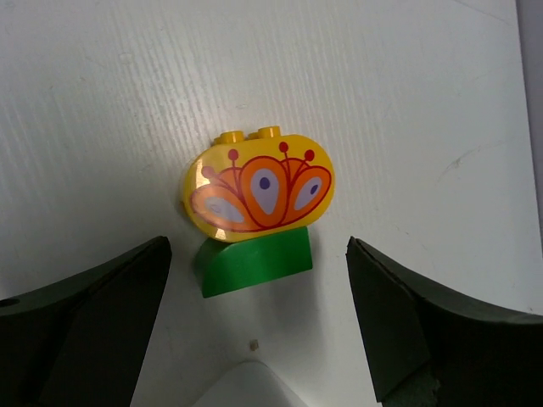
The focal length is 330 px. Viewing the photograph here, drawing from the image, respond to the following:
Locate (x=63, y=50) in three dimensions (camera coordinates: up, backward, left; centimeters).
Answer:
(6.3, -13.0, 8.3)

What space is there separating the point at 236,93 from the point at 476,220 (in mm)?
168

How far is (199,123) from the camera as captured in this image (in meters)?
0.15

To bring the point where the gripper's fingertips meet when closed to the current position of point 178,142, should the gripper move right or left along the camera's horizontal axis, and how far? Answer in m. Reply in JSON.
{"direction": "left", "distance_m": 0.035}

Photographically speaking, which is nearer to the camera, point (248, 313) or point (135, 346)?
point (135, 346)

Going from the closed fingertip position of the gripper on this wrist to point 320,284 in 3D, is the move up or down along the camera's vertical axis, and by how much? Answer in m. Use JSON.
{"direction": "down", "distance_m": 0.024}

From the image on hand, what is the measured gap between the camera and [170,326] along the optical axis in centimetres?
15.4

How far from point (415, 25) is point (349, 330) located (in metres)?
0.17

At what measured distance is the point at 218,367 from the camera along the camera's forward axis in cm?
16.3

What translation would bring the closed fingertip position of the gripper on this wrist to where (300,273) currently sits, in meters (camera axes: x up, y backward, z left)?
(-0.017, -0.024, -0.021)

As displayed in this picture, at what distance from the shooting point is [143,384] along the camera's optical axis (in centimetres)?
15.2

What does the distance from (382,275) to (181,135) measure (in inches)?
4.02

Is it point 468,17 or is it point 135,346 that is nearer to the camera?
point 135,346

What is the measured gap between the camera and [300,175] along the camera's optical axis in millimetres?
134

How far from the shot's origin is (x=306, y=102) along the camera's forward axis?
165 millimetres

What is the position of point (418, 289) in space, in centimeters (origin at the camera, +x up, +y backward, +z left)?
(-2.2, -8.9, -3.9)

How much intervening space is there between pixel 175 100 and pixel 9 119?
0.06m

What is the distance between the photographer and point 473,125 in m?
0.20

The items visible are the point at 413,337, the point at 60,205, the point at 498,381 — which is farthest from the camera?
the point at 60,205

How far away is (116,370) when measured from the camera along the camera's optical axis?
0.332ft

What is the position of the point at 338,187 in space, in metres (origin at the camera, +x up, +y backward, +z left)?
(0.011, -0.175, -0.035)

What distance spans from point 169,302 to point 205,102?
0.305 feet

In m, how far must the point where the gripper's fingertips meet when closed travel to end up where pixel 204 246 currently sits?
0.02

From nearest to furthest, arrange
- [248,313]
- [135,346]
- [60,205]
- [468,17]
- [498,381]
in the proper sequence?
[498,381] < [135,346] < [60,205] < [248,313] < [468,17]

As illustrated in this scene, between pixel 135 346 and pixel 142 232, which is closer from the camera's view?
pixel 135 346

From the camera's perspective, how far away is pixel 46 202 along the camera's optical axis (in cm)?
13.3

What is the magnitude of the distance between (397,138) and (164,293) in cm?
14.6
